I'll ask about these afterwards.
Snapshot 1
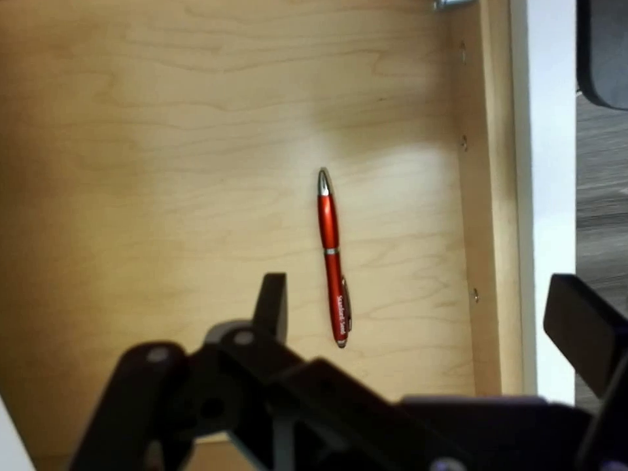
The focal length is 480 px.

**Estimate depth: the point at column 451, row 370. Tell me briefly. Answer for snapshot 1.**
Roughly 362 millimetres from the viewpoint.

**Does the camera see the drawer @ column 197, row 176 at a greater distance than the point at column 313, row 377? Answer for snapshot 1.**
yes

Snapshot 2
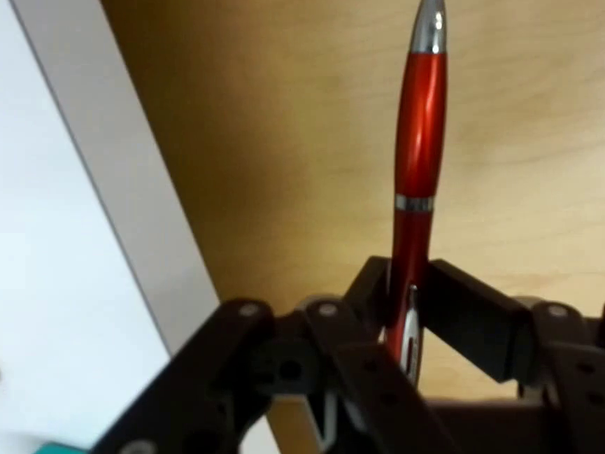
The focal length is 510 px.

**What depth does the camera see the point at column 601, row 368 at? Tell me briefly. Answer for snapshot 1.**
Approximately 127 millimetres.

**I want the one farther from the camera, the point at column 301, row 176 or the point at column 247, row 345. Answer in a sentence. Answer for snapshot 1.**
The more distant is the point at column 301, row 176.

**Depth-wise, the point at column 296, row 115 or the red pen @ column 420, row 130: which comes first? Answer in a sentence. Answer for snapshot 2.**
The red pen @ column 420, row 130 sits closer.

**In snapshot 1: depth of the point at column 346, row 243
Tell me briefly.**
Roughly 332 millimetres.

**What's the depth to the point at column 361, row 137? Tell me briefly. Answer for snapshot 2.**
Close to 287 millimetres.

